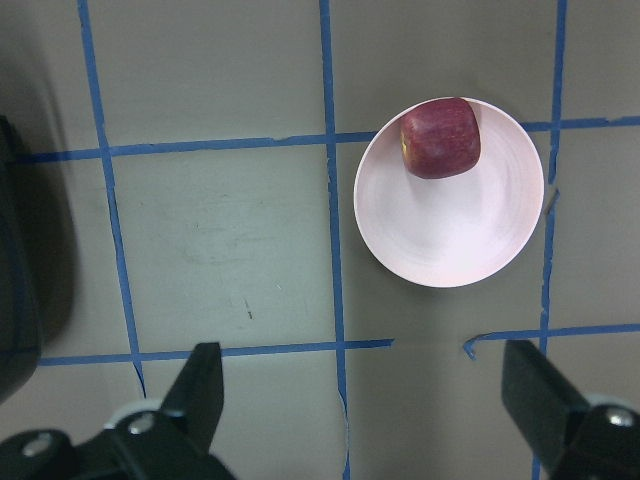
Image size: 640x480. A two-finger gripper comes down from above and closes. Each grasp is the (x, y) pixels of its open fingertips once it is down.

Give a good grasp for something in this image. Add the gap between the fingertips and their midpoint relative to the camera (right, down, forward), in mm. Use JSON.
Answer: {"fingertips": [[390, 149], [482, 130]], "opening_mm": 89, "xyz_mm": [103, -94, 447]}

